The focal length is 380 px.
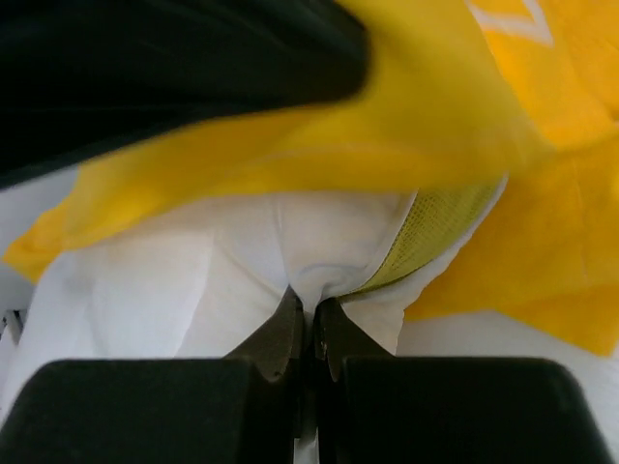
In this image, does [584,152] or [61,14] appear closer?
[61,14]

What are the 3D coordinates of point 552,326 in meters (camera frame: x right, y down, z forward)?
(0.114, 0.046, 0.176)

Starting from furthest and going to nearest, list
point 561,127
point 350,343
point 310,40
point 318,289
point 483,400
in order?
point 561,127
point 318,289
point 350,343
point 310,40
point 483,400

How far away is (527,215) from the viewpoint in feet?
0.595

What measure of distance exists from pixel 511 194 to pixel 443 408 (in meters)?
0.178

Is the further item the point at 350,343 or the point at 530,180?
the point at 530,180

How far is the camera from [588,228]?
0.170 meters

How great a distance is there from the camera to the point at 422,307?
0.203 m

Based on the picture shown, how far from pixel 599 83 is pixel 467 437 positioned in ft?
0.687

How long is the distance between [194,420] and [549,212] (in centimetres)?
19.4

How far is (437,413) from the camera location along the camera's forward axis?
29mm

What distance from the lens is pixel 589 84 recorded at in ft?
0.577

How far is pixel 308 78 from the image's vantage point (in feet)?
0.209

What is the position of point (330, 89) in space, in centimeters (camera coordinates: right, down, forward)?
(0.3, -2.5, 6.6)

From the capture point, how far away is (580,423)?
0.029 meters

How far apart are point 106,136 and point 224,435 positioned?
0.192 feet

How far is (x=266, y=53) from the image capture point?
0.058 m

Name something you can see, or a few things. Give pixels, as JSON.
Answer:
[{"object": "pillow", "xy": [242, 261]}, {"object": "pillowcase", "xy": [434, 116]}]
